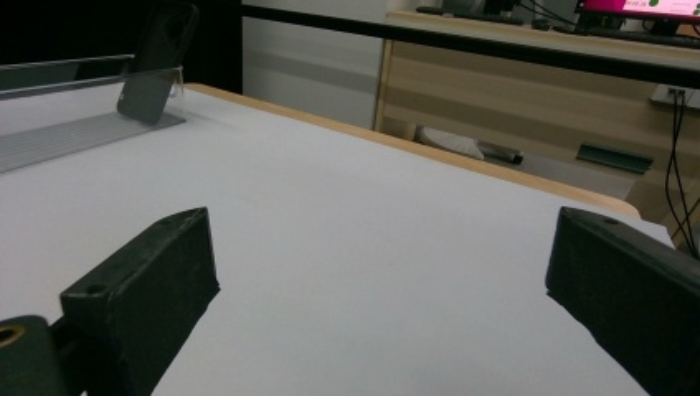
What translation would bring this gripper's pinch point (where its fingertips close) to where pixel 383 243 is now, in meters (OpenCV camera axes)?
(0.020, 0.031, 0.184)

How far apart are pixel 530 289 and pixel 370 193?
0.556ft

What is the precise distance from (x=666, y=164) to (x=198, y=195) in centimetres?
145.2

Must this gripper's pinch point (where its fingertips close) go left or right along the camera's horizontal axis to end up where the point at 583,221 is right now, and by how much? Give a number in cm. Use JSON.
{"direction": "right", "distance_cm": 4.6}

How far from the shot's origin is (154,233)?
77mm

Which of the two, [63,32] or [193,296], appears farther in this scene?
[63,32]

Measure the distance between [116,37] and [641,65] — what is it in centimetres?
152.1

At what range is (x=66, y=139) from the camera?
375mm

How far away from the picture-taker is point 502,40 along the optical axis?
4.060 feet

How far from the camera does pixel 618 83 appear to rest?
1.145 m

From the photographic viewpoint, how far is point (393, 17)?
139.5 cm

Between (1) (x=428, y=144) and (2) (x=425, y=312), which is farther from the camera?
(1) (x=428, y=144)

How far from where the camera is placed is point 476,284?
263 mm

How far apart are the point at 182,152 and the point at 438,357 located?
35.1 centimetres

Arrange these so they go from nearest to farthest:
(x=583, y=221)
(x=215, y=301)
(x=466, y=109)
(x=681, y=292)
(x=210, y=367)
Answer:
(x=681, y=292), (x=583, y=221), (x=210, y=367), (x=215, y=301), (x=466, y=109)

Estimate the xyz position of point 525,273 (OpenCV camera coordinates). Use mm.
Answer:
(138, 59, 278)

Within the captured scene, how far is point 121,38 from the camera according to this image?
1.186 metres

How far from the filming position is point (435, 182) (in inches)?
15.89

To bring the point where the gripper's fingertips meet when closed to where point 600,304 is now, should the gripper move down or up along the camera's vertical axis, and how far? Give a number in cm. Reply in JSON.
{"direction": "down", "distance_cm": 1.7}

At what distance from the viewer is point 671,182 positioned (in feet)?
3.873

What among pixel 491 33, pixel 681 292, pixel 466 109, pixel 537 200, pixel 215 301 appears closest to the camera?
pixel 681 292

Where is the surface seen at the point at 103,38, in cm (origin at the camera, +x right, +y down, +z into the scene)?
(-79.7, -51.5, 115.3)

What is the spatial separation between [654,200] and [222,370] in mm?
1639

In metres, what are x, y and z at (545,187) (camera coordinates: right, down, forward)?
(0.255, -0.013, 0.464)

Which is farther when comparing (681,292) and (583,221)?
(583,221)

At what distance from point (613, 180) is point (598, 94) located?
317 millimetres

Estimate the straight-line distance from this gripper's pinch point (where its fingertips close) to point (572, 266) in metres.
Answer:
0.053
